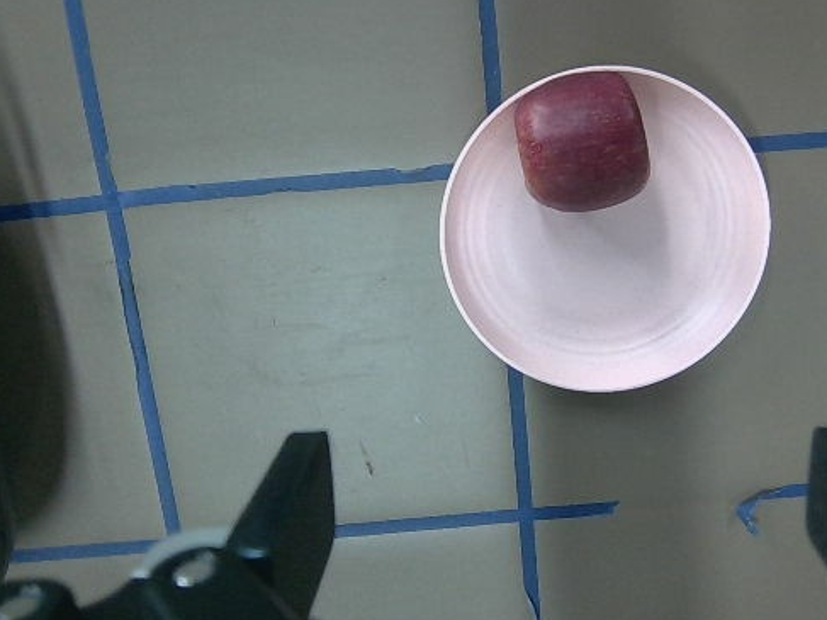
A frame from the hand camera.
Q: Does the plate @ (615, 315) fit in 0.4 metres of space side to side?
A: yes
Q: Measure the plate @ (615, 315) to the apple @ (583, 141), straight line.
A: 13.9 centimetres
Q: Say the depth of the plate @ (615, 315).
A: 50.1 centimetres
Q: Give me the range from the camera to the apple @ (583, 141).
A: 40.3 centimetres
